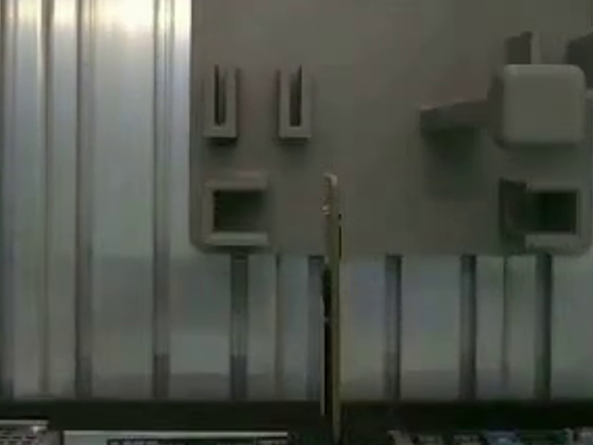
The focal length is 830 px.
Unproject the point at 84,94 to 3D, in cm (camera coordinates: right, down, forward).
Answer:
(-10.9, -6.6, 41.8)

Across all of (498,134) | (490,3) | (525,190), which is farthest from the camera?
(490,3)

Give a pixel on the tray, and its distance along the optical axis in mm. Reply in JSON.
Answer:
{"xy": [392, 48], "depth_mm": 415}

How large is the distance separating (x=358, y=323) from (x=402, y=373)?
1.36 inches

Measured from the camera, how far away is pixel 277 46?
0.41 m

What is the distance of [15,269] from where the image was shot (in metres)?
0.42

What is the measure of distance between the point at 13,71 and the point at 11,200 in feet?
0.22

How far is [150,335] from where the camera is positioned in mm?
429

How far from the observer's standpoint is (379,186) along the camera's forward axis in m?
0.42

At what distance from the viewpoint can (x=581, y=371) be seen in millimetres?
441

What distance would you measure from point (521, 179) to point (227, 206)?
0.14 meters

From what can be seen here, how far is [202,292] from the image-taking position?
0.43 m

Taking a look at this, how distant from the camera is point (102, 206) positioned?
16.64 inches

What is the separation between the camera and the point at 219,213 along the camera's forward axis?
1.295 feet

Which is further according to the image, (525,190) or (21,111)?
(21,111)

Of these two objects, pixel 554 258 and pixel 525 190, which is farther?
pixel 554 258

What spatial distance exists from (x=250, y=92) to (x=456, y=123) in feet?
0.38

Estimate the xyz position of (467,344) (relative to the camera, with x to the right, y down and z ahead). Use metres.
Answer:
(0.089, 0.062, 0.438)
